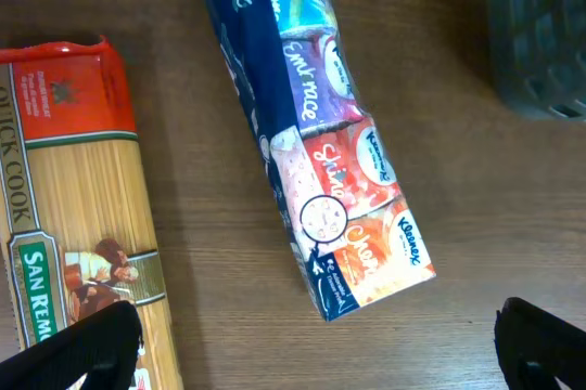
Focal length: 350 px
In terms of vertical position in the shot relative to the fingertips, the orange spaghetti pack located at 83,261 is further up.
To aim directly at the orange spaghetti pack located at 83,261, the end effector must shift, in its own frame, down.
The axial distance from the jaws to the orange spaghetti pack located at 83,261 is 4 inches.
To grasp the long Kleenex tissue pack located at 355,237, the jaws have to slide right.
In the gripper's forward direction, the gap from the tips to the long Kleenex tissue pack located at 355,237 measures 4 inches.
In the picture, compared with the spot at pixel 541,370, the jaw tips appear higher.
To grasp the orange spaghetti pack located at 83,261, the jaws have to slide left.
